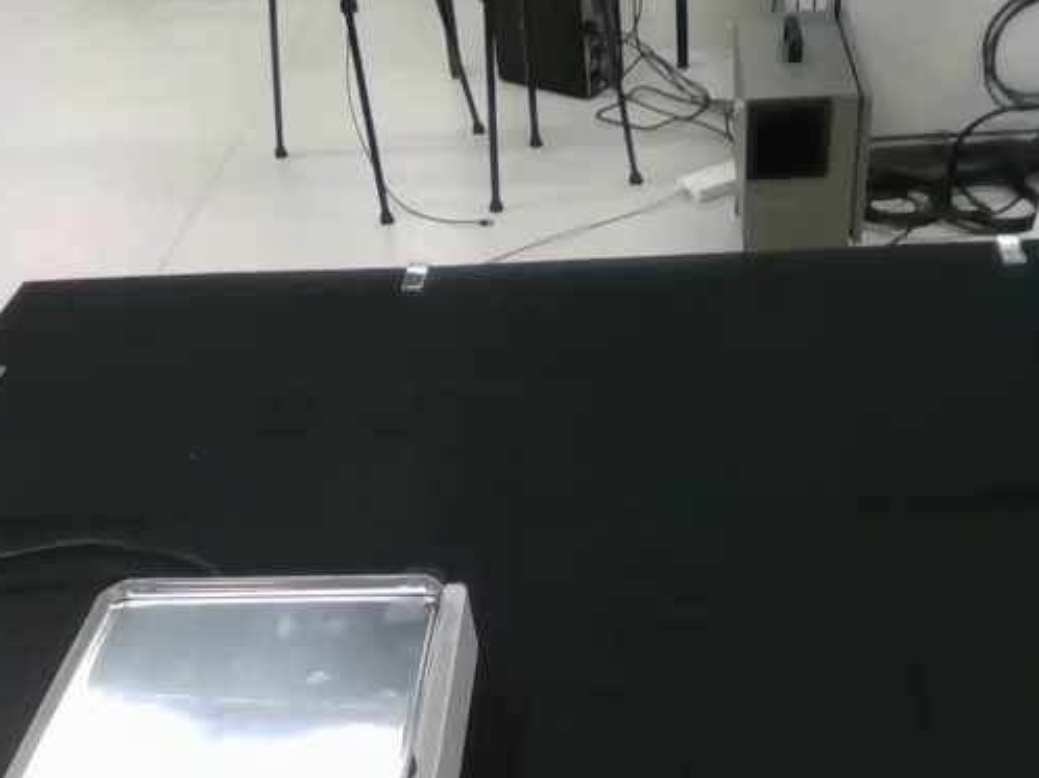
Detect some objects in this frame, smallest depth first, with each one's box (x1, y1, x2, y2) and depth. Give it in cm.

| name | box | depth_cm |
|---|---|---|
| gray metal box | [734, 13, 872, 250] | 230.1 |
| white power strip | [678, 161, 736, 202] | 291.2 |

